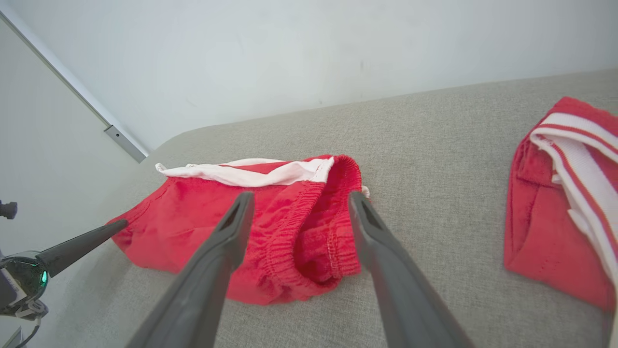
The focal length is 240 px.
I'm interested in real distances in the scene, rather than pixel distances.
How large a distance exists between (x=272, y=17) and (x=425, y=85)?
340 mm

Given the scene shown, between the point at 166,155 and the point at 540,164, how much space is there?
1.865 feet

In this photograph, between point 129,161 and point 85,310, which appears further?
point 129,161

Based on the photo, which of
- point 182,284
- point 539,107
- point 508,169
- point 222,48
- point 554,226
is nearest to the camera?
point 182,284

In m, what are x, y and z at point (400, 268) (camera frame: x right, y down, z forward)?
(0.026, 0.027, 0.068)

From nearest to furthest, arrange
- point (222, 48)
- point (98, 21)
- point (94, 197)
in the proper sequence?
point (222, 48)
point (98, 21)
point (94, 197)

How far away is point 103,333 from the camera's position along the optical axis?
0.756ft

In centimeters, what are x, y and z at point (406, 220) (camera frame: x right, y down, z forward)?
(7.4, 3.5, 18.0)

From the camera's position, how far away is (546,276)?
0.118m

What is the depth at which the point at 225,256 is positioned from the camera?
77mm

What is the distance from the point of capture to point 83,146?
83.5cm

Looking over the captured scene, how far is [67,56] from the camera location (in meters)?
0.798

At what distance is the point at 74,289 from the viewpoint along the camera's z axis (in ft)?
0.994

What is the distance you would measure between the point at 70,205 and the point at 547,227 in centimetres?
118.7

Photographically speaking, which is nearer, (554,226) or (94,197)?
(554,226)

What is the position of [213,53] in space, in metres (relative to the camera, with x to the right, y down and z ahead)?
(-0.242, -0.304, 0.592)

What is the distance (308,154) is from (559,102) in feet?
0.708

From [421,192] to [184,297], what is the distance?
182 mm

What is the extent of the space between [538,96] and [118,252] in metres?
0.530

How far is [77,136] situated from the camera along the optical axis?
82.0 centimetres

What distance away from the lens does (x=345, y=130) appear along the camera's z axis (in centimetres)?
30.1

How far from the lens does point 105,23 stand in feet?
2.084

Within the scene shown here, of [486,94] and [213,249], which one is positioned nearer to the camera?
[213,249]
